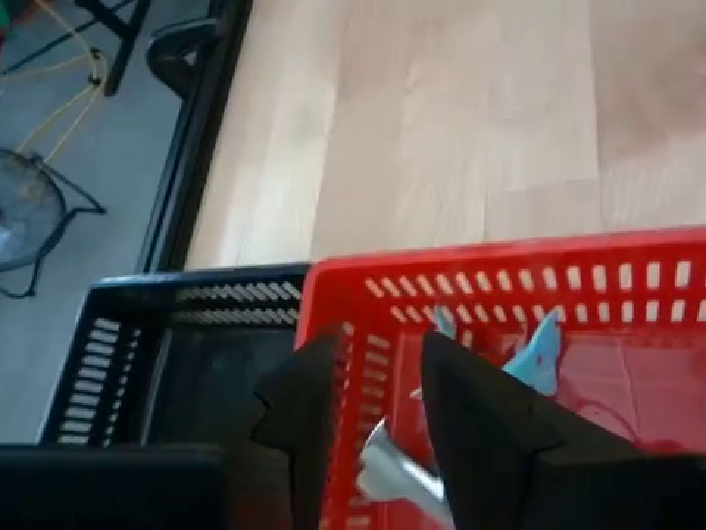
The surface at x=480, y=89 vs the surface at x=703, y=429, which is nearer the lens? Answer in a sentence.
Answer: The surface at x=703, y=429 is in front.
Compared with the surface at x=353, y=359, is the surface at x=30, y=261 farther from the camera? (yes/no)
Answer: yes
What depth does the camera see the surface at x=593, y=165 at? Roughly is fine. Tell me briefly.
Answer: Somewhere near 20 centimeters.
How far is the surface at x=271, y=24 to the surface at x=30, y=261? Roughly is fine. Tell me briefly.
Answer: Somewhere around 212 centimeters.
